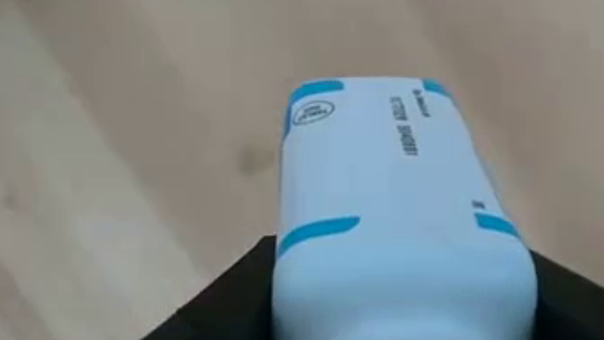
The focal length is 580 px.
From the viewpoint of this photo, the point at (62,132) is 26.0 cm away.
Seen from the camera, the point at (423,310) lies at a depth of 7.0 cm.
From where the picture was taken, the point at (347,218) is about 7.7 cm away.
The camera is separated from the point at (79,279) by 28.4 cm.
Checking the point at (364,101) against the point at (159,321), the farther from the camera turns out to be the point at (159,321).
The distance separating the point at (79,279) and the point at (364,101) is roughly 22.4 cm.
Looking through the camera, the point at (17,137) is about 26.7 cm away.
